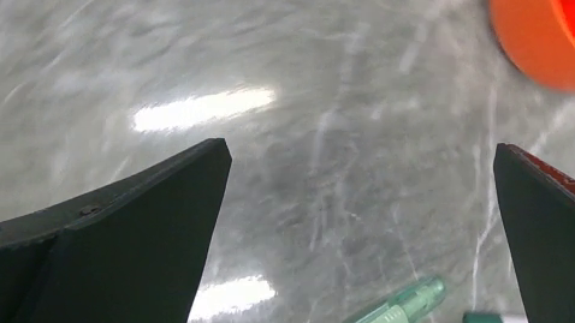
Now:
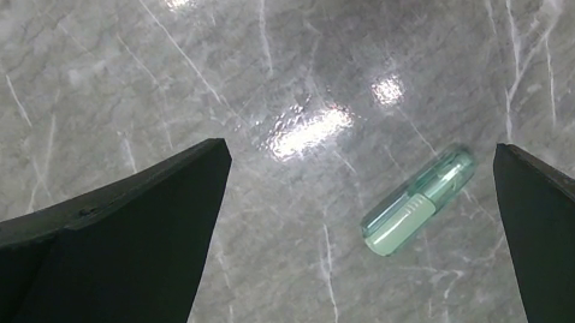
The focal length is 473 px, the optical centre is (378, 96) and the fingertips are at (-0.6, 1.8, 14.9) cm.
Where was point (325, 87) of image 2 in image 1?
[347, 195]
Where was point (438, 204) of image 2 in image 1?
[411, 319]
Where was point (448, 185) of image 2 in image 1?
[422, 303]
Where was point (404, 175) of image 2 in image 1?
[388, 288]
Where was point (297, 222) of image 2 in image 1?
[286, 311]
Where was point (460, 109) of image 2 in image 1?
[442, 242]
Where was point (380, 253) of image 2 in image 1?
out of view
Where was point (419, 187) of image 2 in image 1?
[398, 300]
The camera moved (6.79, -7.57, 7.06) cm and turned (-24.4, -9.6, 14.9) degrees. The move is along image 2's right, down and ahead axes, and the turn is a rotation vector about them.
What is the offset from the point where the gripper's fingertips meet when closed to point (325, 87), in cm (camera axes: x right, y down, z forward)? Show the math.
Same point in image 1: (347, 195)
Lens distortion: small
With the camera's turn undone = (347, 195) rotated by (24.4, 9.6, -14.9) degrees = (427, -14)
Shift in x = 427 - 325 = 102 px
Pixels from centre = 427 - 378 = 49 px
Depth = (focal length × move right - pixels from centre × move ahead) / shift = (473 × 6.79 - 49 × 7.06) / 102 = (3211.67 - 345.94) / 102 = 2865.73 / 102 = 28.1 cm
Right of the camera = (x - centre x) × depth / focal length = (325 - 378) × 28.1 / 473 = -3.1 cm
Down from the camera = (y - centre y) × depth / focal length = (87 - 96) × 28.1 / 473 = -0.5 cm
From the fingertips = (right, down, depth) - fingertips = (-3.1, -0.5, 28.1) - (-0.6, 1.8, 14.9) = (-2.5, -2.3, 13.2) cm
Would closing now pinch that exact spot? no
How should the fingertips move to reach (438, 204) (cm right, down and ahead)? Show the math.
Same point in image 1: (411, 319)
Lens distortion: small
With the camera's turn undone = (411, 319) rotated by (24.4, 9.6, -14.9) degrees = (514, 83)
Shift in y = 83 - 204 = -121 px
Pixels from centre = 83 - 96 = -13 px
Depth = (focal length × move down - pixels from centre × move ahead) / shift = (473 × (-7.57) - (-13) × 7.06) / (-121) = (-3580.61 - (-91.78)) / (-121) = -3488.83 / (-121) = 28.8 cm
Right of the camera = (x - centre x) × depth / focal length = (438 - 378) × 28.8 / 473 = 3.7 cm
Down from the camera = (y - centre y) × depth / focal length = (204 - 96) × 28.8 / 473 = 6.6 cm
From the fingertips = (right, down, depth) - fingertips = (3.7, 6.6, 28.8) - (-0.6, 1.8, 14.9) = (4.3, 4.8, 13.9) cm
Would closing now pinch that exact spot? no
